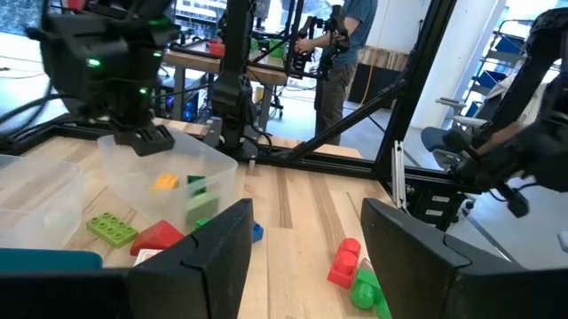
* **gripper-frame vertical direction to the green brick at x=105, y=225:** Down
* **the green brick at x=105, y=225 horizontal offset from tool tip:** Left: 25.4cm
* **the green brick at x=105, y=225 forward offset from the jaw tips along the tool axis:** 23.4cm
